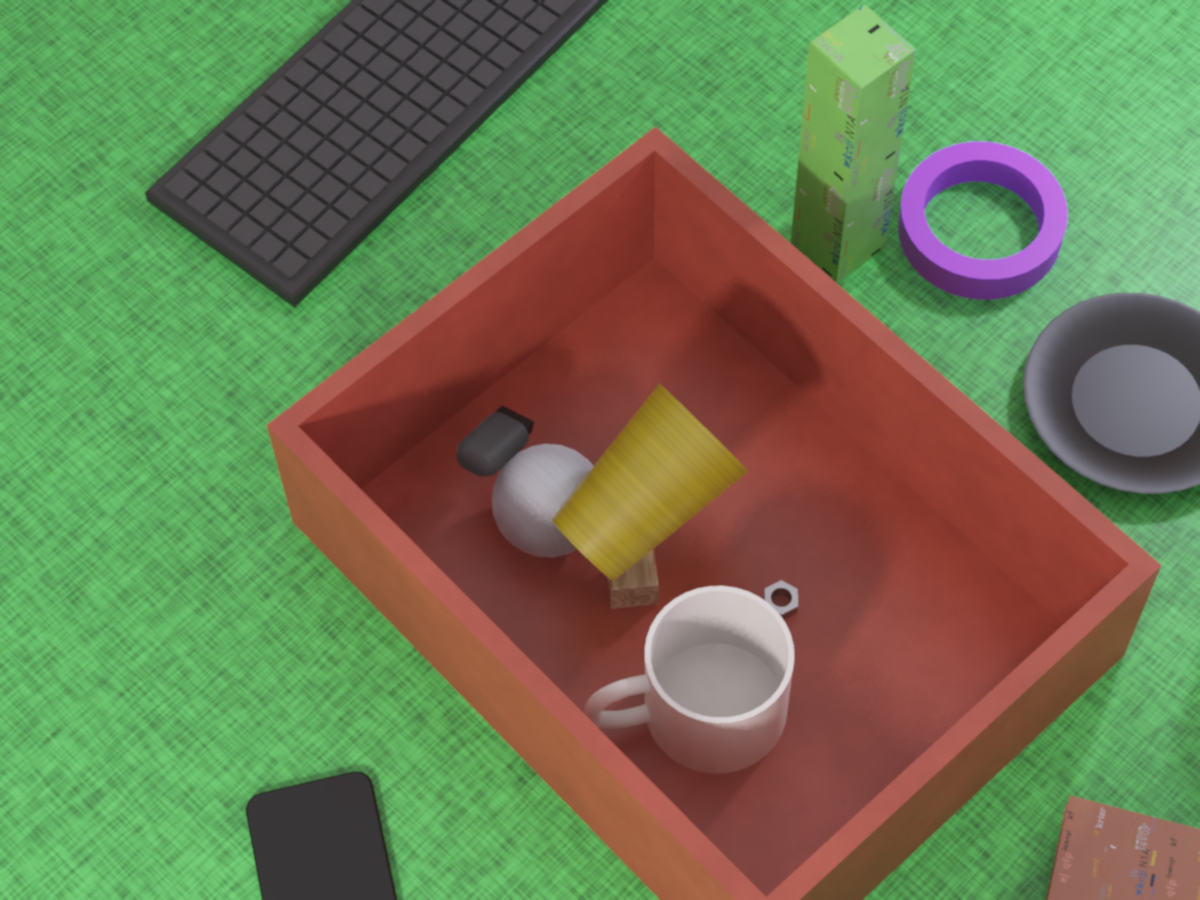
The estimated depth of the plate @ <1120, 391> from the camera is 1.5 metres.
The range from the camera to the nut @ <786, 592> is 1.5 metres.
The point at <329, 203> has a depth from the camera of 1.6 metres.
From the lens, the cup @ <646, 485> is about 1.4 metres away.
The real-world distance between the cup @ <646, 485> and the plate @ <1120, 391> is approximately 0.3 metres.
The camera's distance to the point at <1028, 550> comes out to 1.4 metres.
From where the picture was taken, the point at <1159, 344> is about 1.6 metres away.
